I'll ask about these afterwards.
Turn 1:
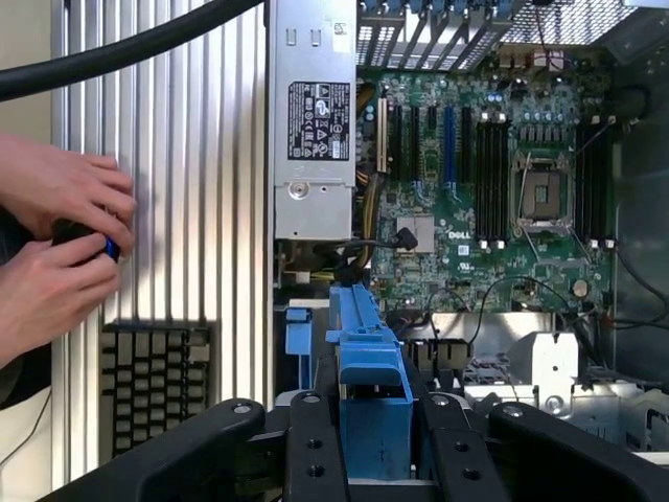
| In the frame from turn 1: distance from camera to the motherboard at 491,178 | 492 mm |
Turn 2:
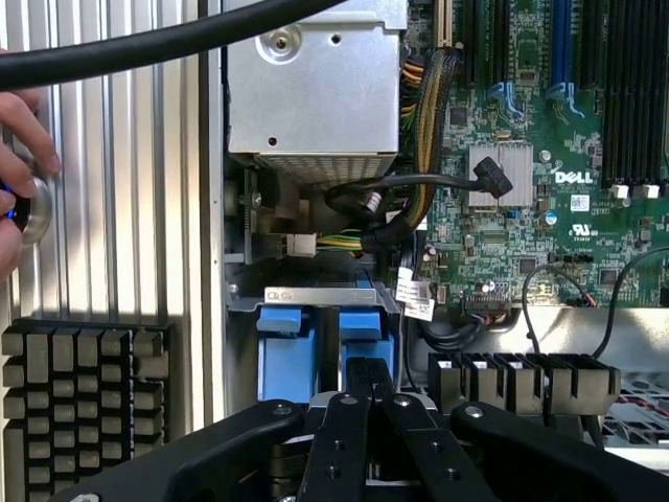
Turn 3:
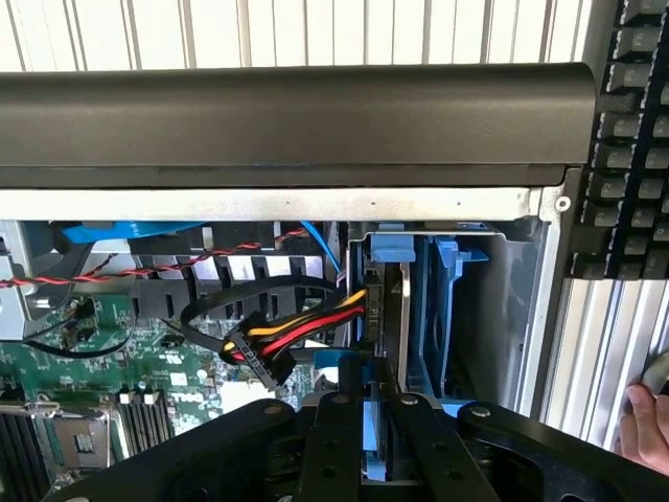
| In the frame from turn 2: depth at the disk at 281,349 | 166 mm |
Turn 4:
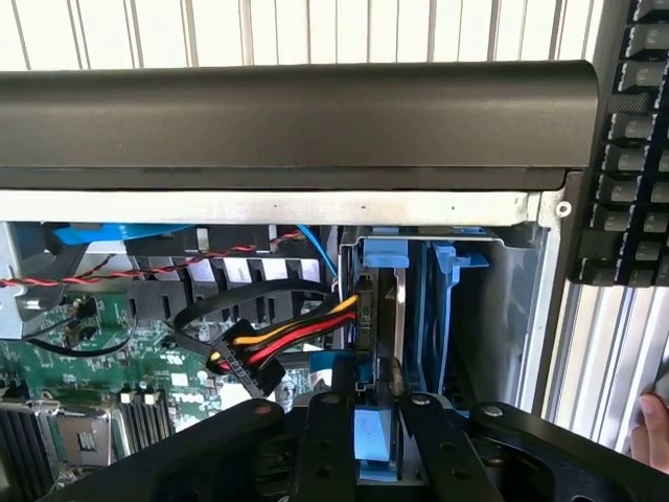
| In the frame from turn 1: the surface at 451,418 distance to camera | 102 mm |
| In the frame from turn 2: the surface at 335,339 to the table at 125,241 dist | 226 mm |
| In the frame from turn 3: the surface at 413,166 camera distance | 131 mm |
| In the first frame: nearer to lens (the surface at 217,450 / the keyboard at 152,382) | the surface at 217,450 |
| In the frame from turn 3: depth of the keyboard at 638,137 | 257 mm |
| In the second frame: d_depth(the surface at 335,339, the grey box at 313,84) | 35 mm |
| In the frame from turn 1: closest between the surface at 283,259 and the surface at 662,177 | the surface at 283,259 |
